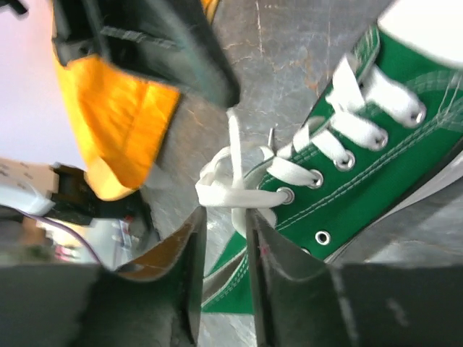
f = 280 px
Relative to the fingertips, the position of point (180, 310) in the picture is lower.
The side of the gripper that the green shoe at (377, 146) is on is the right.
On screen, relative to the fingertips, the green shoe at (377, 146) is higher.
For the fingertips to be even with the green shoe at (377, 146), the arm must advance 1.2 cm.
